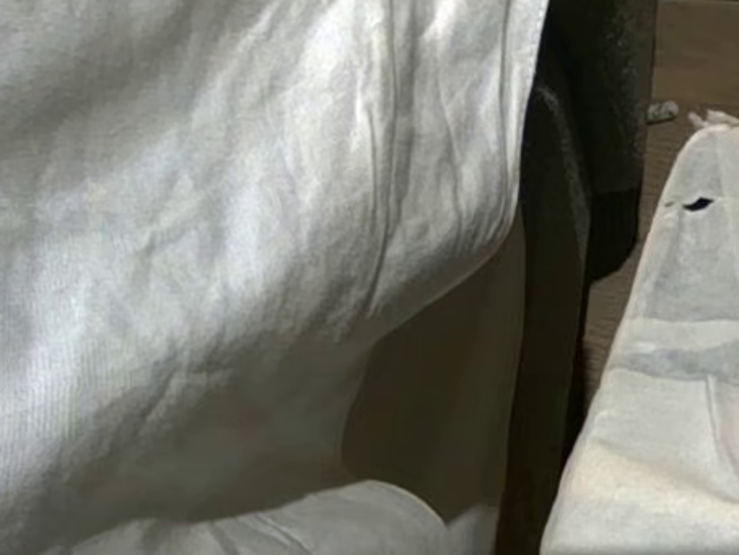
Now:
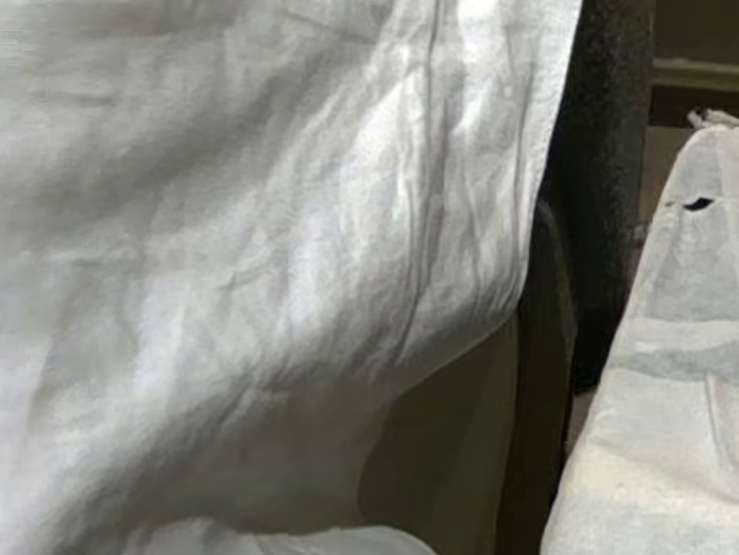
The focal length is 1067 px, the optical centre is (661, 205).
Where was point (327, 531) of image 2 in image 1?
[303, 499]
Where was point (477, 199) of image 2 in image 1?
[455, 116]
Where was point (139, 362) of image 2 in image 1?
[32, 356]
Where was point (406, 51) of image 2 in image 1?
out of view
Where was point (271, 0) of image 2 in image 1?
out of view
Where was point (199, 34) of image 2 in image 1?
out of view
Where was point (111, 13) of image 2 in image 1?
out of view
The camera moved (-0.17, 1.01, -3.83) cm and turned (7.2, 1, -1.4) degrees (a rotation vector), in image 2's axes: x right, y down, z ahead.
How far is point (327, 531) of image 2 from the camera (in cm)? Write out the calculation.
In image 1: (303, 499)
Lens distortion: small
With the camera's turn undone = (303, 499) rotated by (-7.2, -1, 1.4) degrees = (257, 642)
Parallax in y = 642 - 531 = 111 px
Pixels from centre = 642 - 205 = 437 px
Depth = (focal length * move down - pixels from centre * move ahead) / parallax = (1067 * 1.01 - 437 * (-3.83)) / 111 = (1077.67 - (-1673.71)) / 111 = 2751.38 / 111 = 24.8 cm
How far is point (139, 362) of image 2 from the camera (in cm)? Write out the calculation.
In image 1: (32, 356)
Lens distortion: small
With the camera's turn undone = (32, 356) rotated by (-7.2, -1, 1.4) degrees = (-15, 482)
Parallax in x = -15 - 139 = -154 px
Pixels from centre = -15 - 661 = -676 px
Depth = (focal length * move right - pixels from centre * move ahead) / parallax = (1067 * (-0.17) - (-676) * (-3.83)) / (-154) = (-181.39 - 2589.08) / (-154) = -2770.47 / (-154) = 18.0 cm
